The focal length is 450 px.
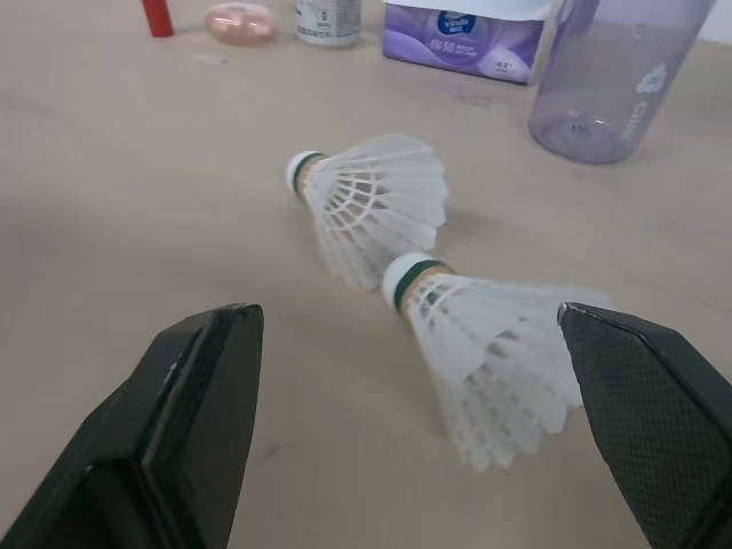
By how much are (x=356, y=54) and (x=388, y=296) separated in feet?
0.978

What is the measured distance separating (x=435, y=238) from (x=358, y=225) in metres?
0.046

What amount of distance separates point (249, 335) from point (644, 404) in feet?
0.232

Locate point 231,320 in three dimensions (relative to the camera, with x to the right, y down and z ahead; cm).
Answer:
(-2.4, 0.8, 8.0)

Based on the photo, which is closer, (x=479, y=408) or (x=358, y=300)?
(x=479, y=408)

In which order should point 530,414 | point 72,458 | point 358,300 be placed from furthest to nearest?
1. point 358,300
2. point 530,414
3. point 72,458

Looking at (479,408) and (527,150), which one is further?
(527,150)

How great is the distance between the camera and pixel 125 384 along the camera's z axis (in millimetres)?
63

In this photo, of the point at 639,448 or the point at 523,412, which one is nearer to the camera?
the point at 639,448

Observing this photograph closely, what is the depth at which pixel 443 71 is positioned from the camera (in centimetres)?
38.3

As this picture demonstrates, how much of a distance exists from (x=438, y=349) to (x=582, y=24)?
20.8 cm

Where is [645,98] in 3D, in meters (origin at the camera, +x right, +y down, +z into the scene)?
(0.161, -0.103, 0.255)

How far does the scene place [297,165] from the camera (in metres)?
0.225

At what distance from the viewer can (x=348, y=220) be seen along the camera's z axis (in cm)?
19.6

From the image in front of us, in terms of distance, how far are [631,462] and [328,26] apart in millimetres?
406

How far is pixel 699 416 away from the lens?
0.060 m

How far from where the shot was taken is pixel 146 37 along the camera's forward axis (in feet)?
1.305

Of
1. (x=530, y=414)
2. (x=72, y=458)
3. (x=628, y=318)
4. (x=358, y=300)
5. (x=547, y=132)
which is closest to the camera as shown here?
(x=72, y=458)

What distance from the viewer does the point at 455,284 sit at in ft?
0.522

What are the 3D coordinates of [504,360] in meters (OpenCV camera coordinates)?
(0.042, 0.026, 0.137)

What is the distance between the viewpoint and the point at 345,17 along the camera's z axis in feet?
1.260

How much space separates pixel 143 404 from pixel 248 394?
0.029m

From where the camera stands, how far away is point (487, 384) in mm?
137
